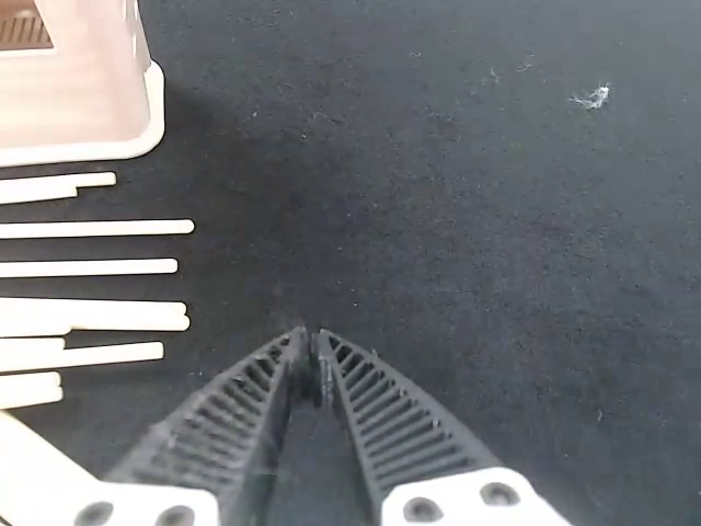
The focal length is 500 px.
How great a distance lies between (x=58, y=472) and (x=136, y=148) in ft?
0.450

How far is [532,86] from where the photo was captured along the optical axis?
10.50 inches

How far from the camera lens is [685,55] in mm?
296

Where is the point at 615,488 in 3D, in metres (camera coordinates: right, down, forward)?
(0.097, 0.083, 0.179)

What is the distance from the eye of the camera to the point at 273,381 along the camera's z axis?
10.9 cm

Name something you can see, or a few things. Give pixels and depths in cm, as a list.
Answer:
- tabletop (460,197): 23.1 cm

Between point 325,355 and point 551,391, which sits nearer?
point 325,355

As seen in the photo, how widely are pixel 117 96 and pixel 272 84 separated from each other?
7.5 centimetres

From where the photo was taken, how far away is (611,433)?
18.7 cm

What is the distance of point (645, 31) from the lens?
30.4 centimetres

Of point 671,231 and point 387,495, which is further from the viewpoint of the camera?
point 671,231

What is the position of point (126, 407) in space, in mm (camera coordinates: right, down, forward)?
(-80, 55, 183)

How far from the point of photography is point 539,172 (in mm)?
240

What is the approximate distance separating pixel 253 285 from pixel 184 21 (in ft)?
0.527

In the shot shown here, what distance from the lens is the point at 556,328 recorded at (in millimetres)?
205

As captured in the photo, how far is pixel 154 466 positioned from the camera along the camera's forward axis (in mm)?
84

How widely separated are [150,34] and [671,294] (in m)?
0.284

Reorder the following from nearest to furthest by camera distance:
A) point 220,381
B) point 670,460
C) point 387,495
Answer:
point 387,495
point 220,381
point 670,460
